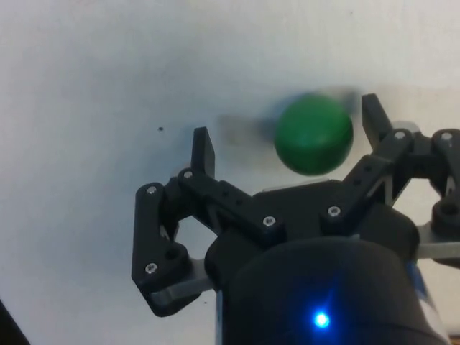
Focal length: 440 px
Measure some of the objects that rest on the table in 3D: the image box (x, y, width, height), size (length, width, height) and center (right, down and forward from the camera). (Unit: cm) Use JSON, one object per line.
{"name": "green ball", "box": [275, 95, 78, 80], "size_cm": [3.7, 3.1, 4.7], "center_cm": [4.2, -2.6, 23.2]}

